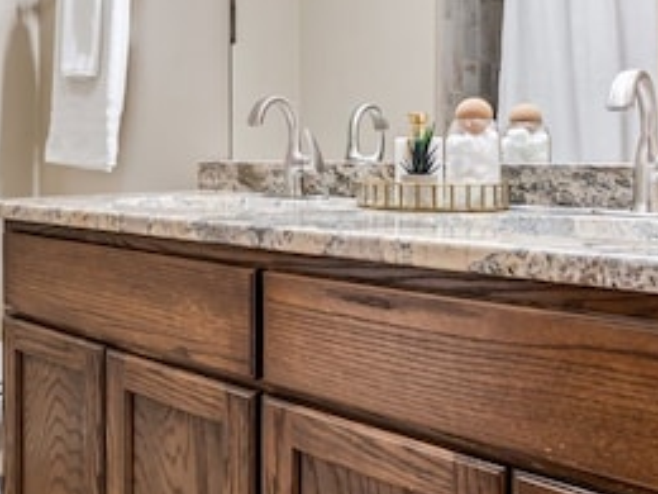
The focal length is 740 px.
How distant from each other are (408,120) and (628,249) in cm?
81

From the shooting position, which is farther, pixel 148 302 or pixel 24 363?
pixel 24 363

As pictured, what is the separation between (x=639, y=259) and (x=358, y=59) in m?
1.02

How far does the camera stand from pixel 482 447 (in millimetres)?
815

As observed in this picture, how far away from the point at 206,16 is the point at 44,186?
35.2 inches

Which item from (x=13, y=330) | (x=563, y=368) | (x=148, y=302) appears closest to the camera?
(x=563, y=368)

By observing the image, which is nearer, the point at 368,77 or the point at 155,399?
the point at 155,399

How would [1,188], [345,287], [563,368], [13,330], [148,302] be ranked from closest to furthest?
[563,368] → [345,287] → [148,302] → [13,330] → [1,188]

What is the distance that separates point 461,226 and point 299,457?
359mm

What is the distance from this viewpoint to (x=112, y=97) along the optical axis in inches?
77.4

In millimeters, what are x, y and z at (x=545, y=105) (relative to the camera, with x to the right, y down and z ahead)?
(374, -260, 1401)

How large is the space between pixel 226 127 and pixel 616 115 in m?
0.91

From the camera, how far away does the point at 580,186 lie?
1.36 meters

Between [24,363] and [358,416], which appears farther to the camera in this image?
[24,363]

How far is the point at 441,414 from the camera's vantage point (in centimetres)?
83

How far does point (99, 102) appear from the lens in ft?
6.53

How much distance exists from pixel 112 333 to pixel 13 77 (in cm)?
147

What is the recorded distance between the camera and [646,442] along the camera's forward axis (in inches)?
28.2

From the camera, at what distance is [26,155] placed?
2330 millimetres

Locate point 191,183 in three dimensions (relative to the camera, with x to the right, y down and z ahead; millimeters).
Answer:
(-371, -170, 1935)

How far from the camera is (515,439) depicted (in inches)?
31.0

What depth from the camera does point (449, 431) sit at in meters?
0.83

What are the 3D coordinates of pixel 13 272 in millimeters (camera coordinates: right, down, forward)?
(-597, 50, 1332)
